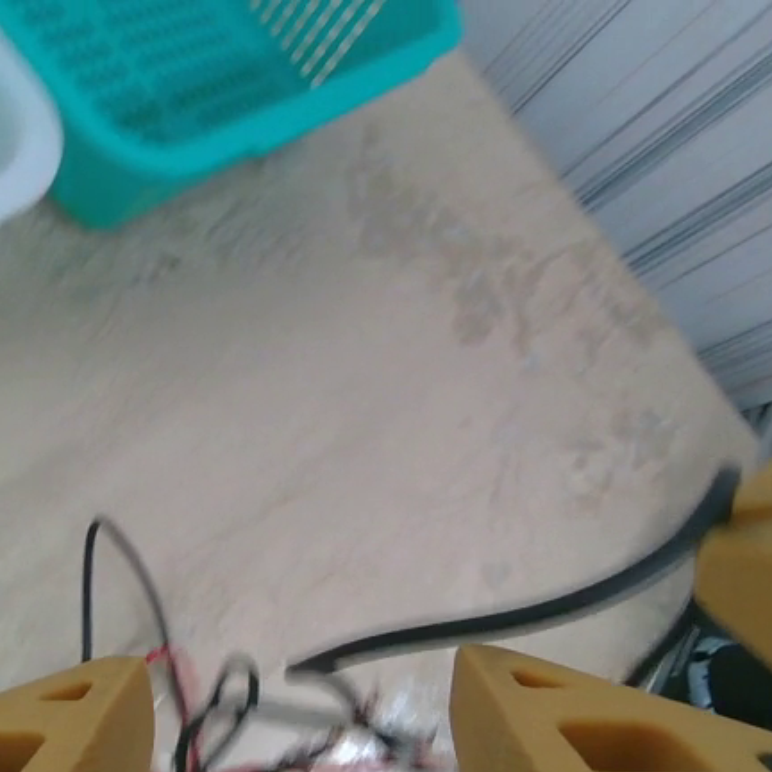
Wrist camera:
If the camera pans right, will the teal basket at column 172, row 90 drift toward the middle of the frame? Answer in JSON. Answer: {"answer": "no"}
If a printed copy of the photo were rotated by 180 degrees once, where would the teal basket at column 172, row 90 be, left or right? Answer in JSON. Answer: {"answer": "right"}
